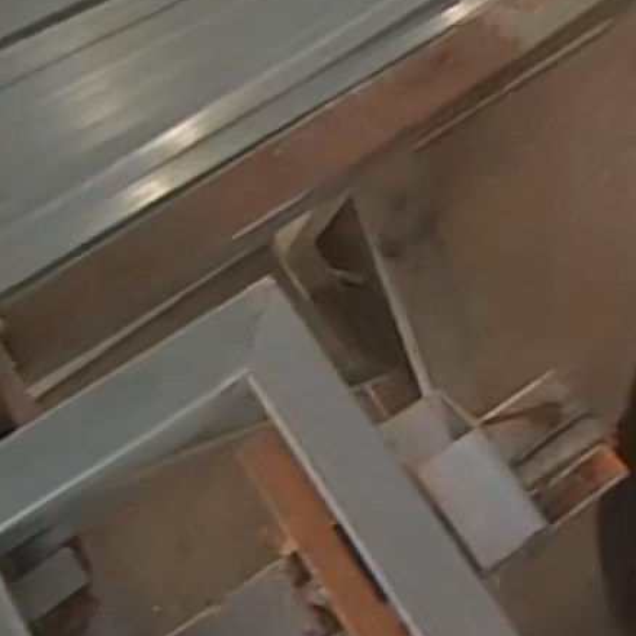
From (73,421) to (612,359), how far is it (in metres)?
0.90

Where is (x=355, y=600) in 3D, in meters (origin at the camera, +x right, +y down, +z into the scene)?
(0.020, 0.142, 0.544)

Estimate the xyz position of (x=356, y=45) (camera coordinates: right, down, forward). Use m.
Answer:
(0.052, -0.364, 1.404)

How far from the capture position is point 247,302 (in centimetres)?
57.9

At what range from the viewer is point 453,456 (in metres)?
0.54

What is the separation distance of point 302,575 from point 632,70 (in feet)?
3.68

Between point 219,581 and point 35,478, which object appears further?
point 219,581

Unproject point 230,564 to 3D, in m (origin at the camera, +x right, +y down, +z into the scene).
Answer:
(-0.109, 0.314, 1.398)

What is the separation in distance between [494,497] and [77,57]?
1.18 meters

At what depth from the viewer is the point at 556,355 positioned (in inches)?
51.80

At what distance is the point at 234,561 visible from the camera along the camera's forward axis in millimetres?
1400

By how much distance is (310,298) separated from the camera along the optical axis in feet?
4.55

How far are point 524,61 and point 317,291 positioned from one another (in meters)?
0.69

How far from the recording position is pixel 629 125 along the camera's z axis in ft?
4.74

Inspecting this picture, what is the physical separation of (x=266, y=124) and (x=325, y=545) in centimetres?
93.6

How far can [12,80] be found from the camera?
151.4 cm

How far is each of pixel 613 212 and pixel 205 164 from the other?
54.7 centimetres

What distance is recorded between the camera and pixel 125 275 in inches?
28.74

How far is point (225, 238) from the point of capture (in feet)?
2.36
